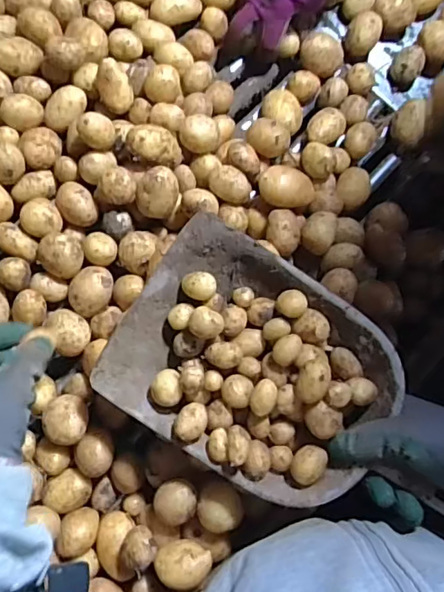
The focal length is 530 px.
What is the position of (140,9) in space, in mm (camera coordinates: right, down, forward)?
(-96, -334, 602)

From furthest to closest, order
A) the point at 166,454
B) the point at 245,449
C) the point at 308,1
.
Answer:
1. the point at 308,1
2. the point at 166,454
3. the point at 245,449

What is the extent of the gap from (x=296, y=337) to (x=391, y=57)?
0.426 m

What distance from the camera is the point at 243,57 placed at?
635mm

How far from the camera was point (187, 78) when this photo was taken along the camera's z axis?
22.88 inches

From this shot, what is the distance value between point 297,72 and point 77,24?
258mm

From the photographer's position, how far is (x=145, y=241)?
54.1 cm

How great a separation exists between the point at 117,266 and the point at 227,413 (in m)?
0.199

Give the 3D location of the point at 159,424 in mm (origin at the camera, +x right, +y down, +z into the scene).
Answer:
(-56, 114, 465)

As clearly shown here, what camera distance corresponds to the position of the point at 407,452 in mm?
427

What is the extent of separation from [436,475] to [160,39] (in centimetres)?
52.7

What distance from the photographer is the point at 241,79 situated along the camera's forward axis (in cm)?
64.4

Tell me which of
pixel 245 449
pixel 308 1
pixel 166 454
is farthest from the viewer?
pixel 308 1

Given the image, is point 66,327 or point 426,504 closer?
point 426,504

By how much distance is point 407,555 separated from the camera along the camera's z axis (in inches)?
14.61

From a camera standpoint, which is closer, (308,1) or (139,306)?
(139,306)

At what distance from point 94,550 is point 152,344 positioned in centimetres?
21.8

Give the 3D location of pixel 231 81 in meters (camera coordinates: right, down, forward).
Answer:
(0.011, -0.261, 0.638)

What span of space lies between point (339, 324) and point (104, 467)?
0.263m

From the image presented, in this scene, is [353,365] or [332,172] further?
[332,172]

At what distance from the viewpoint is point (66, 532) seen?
49.4 centimetres

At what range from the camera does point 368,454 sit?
44.6 cm

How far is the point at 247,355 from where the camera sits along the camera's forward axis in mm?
476
